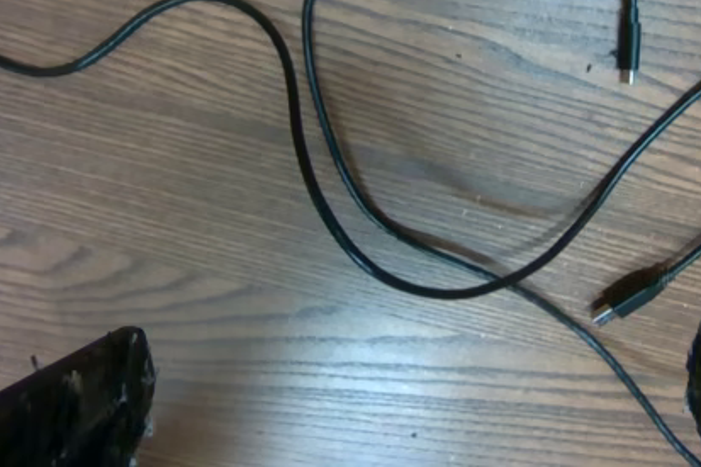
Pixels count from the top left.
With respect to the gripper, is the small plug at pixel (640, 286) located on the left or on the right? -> right
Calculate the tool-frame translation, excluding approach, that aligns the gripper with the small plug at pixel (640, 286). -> right: 115mm, down: 117mm
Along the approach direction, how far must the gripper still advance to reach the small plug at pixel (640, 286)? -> 165mm
